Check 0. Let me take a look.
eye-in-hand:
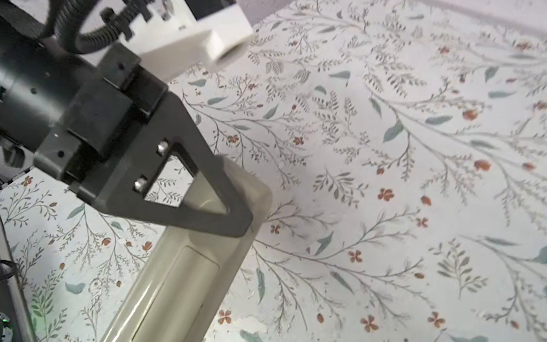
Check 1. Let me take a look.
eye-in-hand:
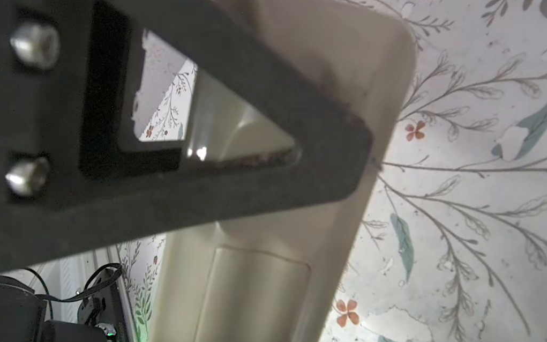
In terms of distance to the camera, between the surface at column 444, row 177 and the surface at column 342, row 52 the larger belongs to the surface at column 444, row 177.
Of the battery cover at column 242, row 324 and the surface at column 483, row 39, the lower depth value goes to the battery cover at column 242, row 324.
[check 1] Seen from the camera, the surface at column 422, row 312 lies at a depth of 17.6 centimetres.
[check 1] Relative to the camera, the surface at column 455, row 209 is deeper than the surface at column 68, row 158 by 12.2 centimetres.
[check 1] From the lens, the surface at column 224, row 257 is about 8.5 centimetres away.
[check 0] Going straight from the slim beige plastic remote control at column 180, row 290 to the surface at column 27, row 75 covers 12.7 centimetres.
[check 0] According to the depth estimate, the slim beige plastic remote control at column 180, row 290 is 18.8 centimetres from the camera.
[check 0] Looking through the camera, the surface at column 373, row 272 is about 35.2 centimetres away.
